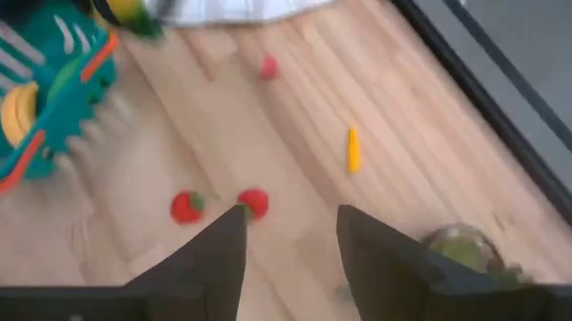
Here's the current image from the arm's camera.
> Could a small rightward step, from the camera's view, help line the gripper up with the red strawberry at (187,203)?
No.
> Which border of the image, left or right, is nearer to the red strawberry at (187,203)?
Left.
